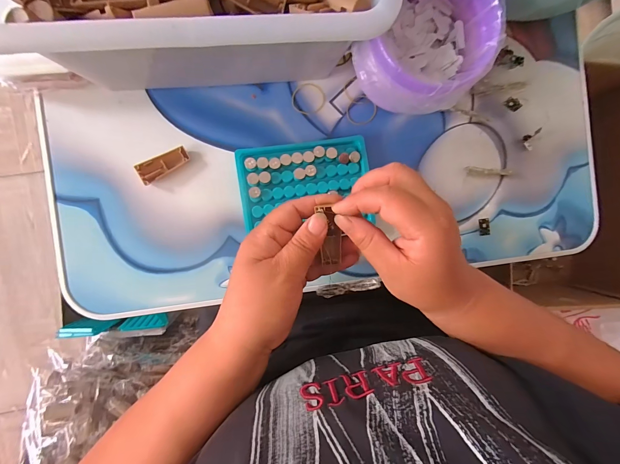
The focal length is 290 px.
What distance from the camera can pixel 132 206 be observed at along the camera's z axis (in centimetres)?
29.1

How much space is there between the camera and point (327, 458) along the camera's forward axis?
0.163 m

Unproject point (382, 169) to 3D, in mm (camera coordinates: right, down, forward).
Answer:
(52, -45, 212)

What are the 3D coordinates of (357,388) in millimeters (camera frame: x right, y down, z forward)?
(31, 103, 194)

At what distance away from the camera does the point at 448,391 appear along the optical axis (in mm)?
182

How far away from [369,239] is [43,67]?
1.136ft

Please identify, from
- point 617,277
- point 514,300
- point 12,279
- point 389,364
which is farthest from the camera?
point 12,279

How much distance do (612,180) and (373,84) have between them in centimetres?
56.2

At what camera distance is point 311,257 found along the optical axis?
21.9 centimetres

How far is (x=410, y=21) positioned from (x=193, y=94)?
0.221 metres

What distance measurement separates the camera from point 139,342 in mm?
683

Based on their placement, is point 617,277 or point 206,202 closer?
point 206,202

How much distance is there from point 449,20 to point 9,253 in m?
1.052

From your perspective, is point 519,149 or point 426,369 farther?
point 519,149

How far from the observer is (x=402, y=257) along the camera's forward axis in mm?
206

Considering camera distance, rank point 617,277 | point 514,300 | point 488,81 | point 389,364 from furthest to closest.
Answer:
point 617,277 > point 488,81 > point 514,300 > point 389,364

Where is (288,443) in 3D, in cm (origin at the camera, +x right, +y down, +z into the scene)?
(-1.3, 12.4, 17.2)

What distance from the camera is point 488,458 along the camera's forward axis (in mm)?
151

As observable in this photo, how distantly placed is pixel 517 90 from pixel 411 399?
1.111 ft

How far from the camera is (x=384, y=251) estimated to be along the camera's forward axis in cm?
20.9

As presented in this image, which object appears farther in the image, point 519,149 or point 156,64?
point 519,149

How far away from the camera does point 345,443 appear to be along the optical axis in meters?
0.167

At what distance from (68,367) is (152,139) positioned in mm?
557
